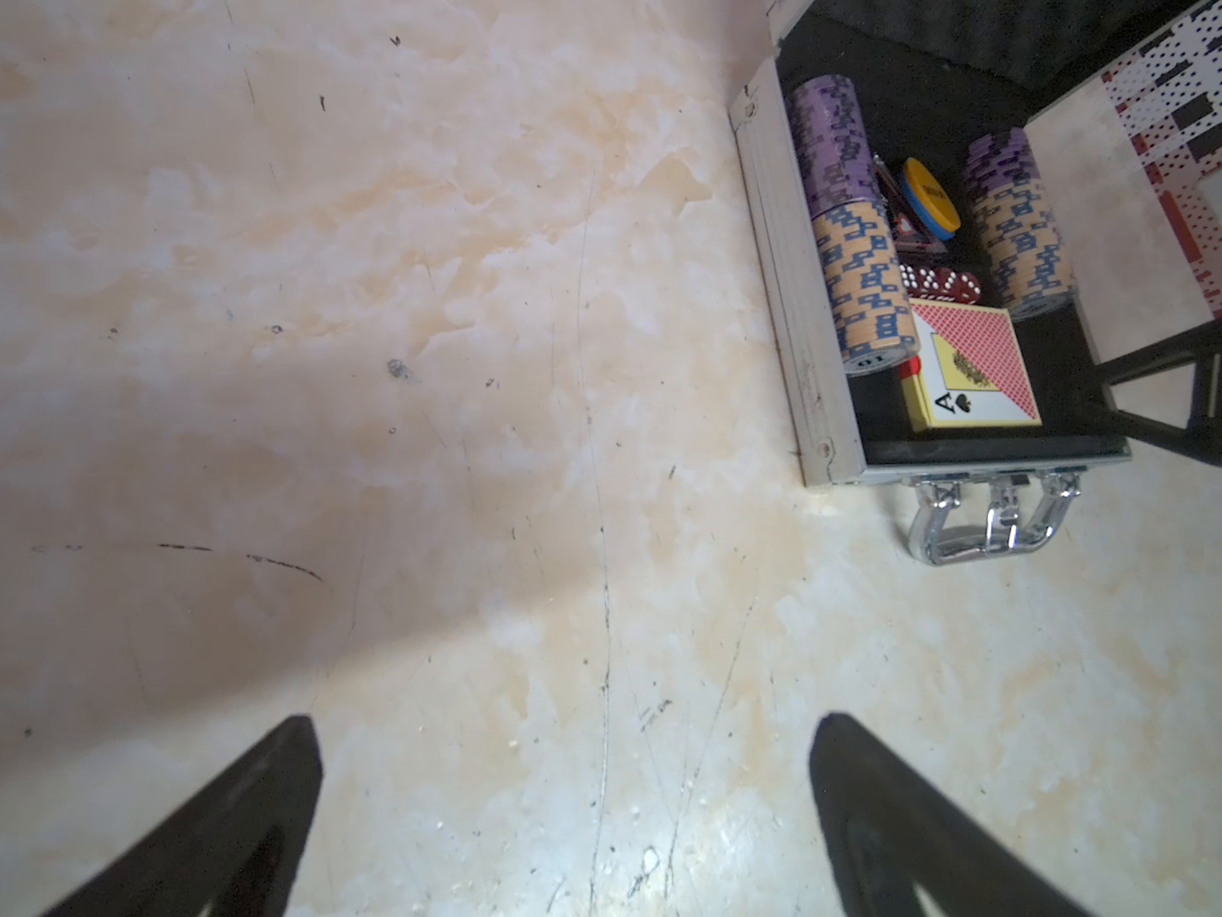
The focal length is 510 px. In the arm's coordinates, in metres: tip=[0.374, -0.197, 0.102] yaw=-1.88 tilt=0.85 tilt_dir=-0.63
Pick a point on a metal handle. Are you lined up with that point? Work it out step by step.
Metal handle: at (988, 529)
Going straight down, the gripper lands at: (471, 695)
Gap right in the picture ≈ 0.261 m
Gap up in the picture ≈ 0.064 m
Picture right, in the arm's axes = (cos(yaw), sin(yaw)) = (cos(-1.88), sin(-1.88)) = (-0.304, -0.953)
Picture up, in the arm's axes = (-sin(yaw), cos(yaw)) = (0.953, -0.304)
Move = gap right · picture right + gap up · picture up = 0.261 · (-0.304, -0.953) + 0.064 · (0.953, -0.304) = (-0.018, -0.268) m
Target = tip + move = (0.374, -0.197) + (-0.018, -0.268) = (0.356, -0.465) m
Length of the move = √((-0.018)² + (-0.268)²) = 0.269 m
Lined up (within 0.02 m)? 0.269 ≥ 0.02, so no
